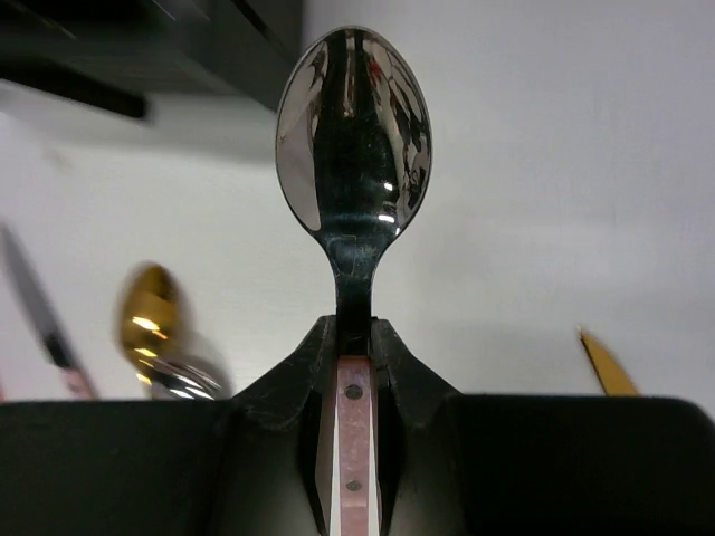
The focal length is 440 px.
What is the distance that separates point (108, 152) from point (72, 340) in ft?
0.441

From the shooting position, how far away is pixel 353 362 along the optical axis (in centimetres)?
11.5

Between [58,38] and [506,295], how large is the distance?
0.242 metres

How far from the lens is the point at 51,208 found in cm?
29.7

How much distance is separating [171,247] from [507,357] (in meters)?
0.224

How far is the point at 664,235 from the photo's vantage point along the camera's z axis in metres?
0.244

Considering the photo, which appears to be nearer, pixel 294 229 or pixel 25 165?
pixel 294 229

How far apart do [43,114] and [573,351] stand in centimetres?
37.0

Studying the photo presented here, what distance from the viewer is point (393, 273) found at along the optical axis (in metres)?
0.269

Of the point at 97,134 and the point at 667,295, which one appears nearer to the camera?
the point at 667,295

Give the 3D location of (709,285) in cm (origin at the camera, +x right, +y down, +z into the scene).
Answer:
(20.0, 1.1, 24.4)

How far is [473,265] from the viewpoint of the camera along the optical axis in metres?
0.262

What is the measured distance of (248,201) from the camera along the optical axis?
0.277 metres

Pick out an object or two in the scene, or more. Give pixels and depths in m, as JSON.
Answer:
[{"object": "pink-handled silver spoon", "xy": [354, 127], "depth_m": 0.096}, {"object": "gold knife", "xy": [603, 362], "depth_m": 0.256}]

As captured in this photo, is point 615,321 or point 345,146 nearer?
point 345,146

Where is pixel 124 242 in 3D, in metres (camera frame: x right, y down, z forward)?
(-0.153, -0.016, 0.292)

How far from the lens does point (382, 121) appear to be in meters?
0.097

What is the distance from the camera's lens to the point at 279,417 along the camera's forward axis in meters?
0.067
